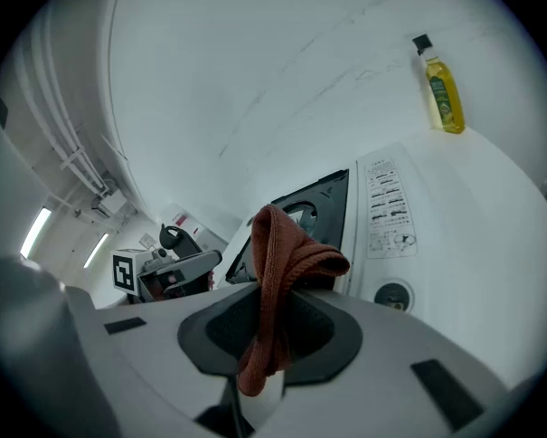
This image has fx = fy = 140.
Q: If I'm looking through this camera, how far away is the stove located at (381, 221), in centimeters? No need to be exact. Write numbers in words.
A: eleven centimetres
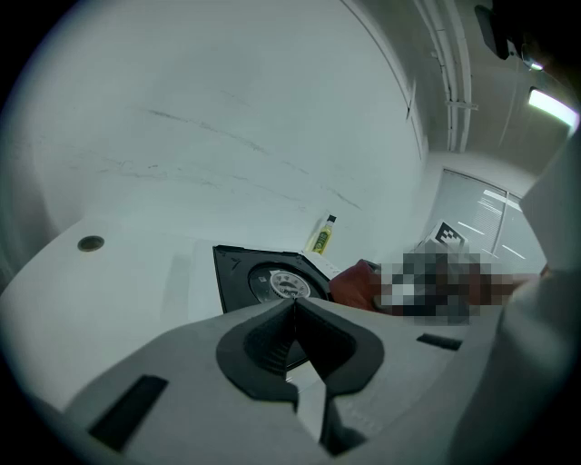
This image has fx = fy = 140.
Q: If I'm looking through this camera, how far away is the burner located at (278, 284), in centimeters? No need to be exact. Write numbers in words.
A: twenty centimetres
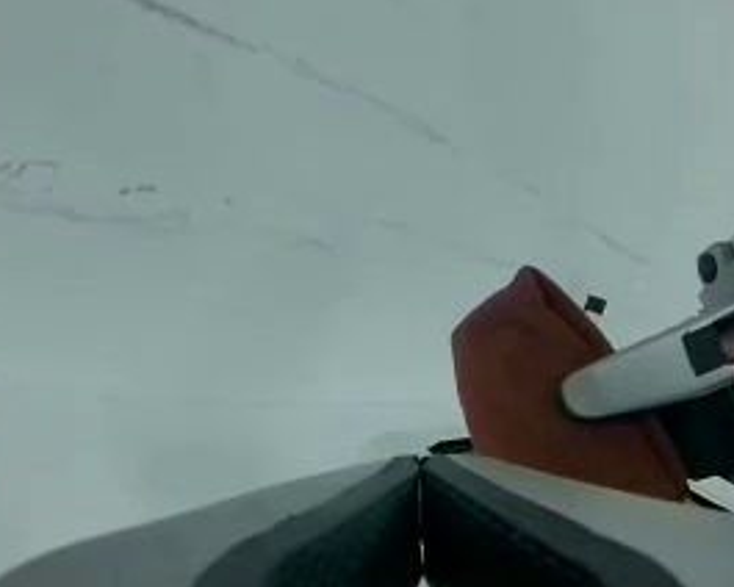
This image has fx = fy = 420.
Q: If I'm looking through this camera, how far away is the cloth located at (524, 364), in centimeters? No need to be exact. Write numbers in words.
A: twenty centimetres
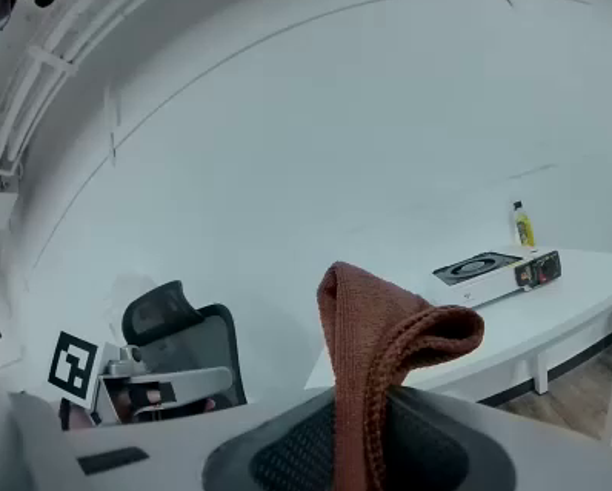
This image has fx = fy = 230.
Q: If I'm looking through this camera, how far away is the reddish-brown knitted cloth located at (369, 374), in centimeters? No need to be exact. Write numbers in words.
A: eight centimetres
